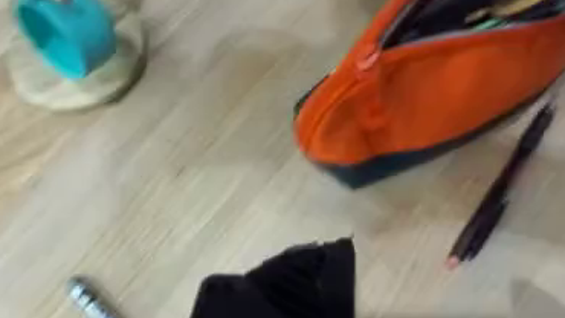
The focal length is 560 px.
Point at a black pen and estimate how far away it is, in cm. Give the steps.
Position in the image: (490, 208)
Endpoints: (453, 268), (555, 107)
Size in pixels = √((555 - 453)² + (268 - 107)²) = 191 px
Real size ≈ 13.7 cm
Depth = focal length · real size / size in pixels = 560 · 13.7 / 191 = 40.2 cm
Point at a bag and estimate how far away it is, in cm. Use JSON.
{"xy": [484, 29], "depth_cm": 31.4}
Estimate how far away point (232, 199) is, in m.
0.386
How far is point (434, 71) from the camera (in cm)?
31.8
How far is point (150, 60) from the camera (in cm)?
41.9
